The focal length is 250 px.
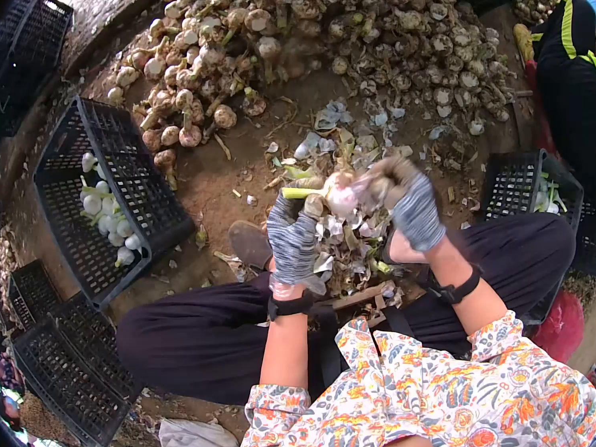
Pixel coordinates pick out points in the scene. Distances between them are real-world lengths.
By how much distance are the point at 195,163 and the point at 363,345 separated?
563mm

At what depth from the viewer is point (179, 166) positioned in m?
0.585

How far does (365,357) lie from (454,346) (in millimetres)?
221

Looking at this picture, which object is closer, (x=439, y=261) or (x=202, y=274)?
(x=439, y=261)

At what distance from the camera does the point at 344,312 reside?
0.670m

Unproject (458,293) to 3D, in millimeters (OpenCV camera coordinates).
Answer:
(224, 99, 279)

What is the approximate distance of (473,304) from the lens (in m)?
0.275

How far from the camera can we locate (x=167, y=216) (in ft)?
1.757

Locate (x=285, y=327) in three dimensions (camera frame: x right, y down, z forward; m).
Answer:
(-0.018, 0.138, 0.306)

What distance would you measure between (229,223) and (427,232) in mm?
480

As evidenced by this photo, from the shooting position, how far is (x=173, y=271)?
2.140ft

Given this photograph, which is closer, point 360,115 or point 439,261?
point 439,261

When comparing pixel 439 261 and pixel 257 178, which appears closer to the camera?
pixel 439 261

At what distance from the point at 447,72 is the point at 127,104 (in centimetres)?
91.1

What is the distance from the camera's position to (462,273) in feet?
0.902

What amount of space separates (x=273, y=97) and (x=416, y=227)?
477 millimetres

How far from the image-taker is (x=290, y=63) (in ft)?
1.595

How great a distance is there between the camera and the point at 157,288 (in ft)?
2.124

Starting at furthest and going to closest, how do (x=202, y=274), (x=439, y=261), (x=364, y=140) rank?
(x=202, y=274) > (x=364, y=140) > (x=439, y=261)

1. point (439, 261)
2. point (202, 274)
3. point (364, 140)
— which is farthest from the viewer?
point (202, 274)

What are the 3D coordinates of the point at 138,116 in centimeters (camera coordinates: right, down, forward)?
(-47.9, -31.3, 56.2)

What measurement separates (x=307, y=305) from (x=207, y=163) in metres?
0.447

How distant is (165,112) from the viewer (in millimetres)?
516
